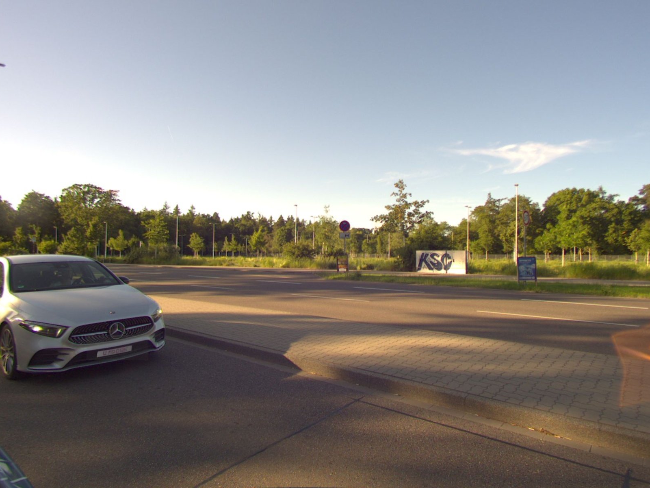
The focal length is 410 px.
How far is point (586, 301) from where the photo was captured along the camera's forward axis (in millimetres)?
12052

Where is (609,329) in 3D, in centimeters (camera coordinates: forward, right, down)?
(737, 501, 146)

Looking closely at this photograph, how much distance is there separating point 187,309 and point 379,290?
8174 mm

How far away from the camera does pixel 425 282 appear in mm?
18381

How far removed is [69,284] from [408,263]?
76.3 ft

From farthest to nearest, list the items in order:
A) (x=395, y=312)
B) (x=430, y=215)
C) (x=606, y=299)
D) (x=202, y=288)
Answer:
(x=430, y=215) > (x=202, y=288) > (x=606, y=299) > (x=395, y=312)

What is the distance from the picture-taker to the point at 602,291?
14.3 m

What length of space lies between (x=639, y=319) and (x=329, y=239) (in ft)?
82.3

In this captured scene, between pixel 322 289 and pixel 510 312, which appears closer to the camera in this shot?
pixel 510 312

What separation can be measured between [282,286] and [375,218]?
13972 mm

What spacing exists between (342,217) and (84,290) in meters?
16.7

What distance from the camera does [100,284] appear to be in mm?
6182

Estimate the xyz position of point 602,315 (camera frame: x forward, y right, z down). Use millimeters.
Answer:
(9070, 6016, 1503)

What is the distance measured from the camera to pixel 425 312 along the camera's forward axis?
9.46m

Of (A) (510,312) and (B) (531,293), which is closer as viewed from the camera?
(A) (510,312)

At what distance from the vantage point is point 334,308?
10.0 metres

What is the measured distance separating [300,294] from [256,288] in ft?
9.94

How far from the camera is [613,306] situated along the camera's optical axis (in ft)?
34.7

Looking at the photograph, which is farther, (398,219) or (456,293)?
(398,219)

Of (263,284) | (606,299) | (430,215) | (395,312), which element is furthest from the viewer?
(430,215)

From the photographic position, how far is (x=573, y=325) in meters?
7.80

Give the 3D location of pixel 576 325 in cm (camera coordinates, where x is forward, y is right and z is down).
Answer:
(774, 466, 148)

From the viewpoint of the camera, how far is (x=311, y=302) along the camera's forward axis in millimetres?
11382
